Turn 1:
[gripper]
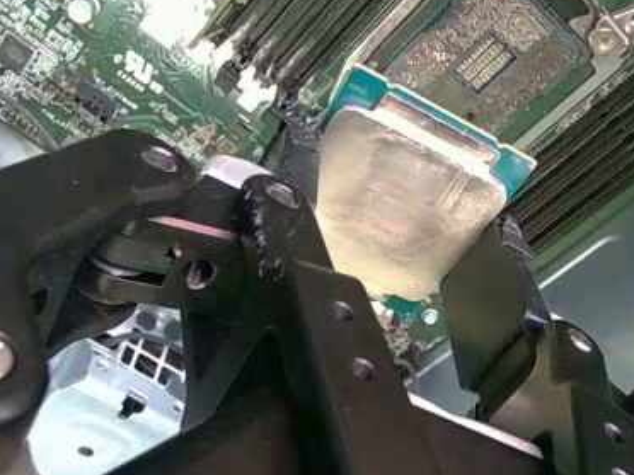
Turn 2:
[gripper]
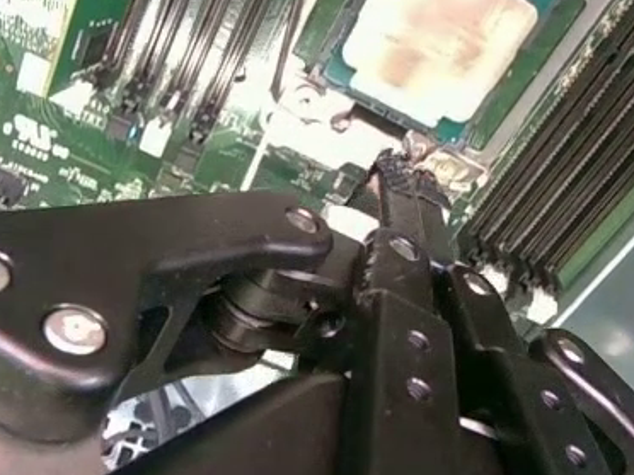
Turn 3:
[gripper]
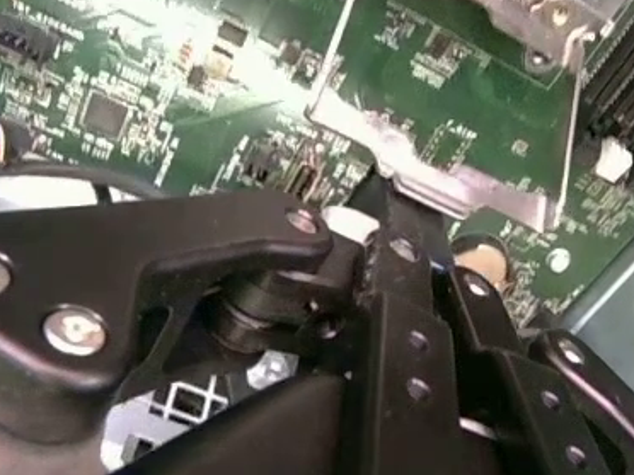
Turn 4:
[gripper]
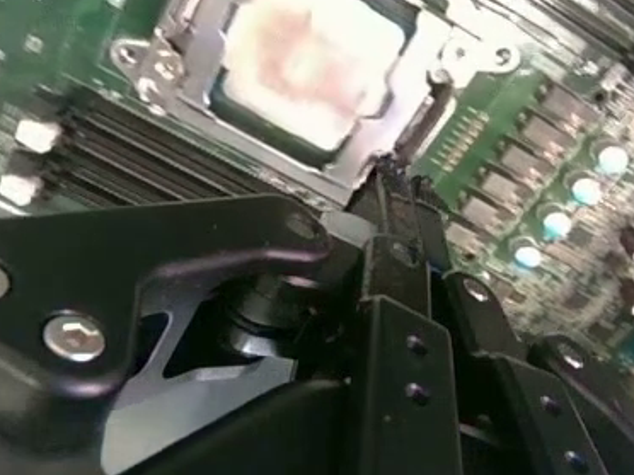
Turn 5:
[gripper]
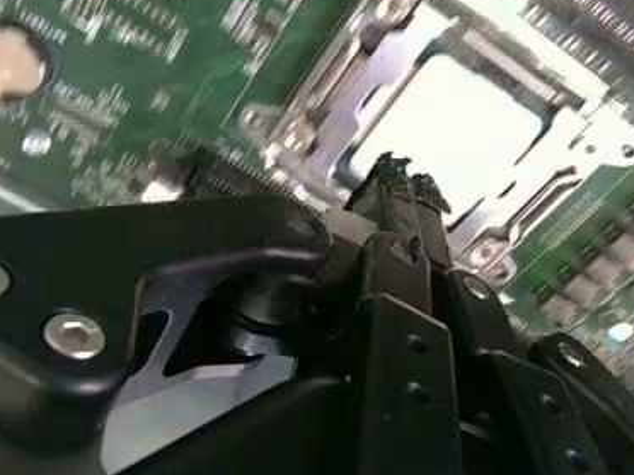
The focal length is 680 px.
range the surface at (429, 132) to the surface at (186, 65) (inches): 2.8
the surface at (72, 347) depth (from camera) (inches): 2.8
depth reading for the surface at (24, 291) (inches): 2.9
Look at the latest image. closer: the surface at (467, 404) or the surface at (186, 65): surface at (467, 404)
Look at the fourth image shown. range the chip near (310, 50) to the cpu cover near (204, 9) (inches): 1.2
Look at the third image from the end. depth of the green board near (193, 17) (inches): 7.2
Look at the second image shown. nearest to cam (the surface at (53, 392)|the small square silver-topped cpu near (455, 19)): surface at (53, 392)
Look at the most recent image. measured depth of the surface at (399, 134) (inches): 7.4
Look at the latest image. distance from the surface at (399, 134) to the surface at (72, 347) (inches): 5.3
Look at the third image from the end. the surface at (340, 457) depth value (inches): 2.9
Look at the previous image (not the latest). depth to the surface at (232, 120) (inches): 8.1
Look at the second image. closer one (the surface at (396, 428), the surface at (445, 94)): surface at (396, 428)
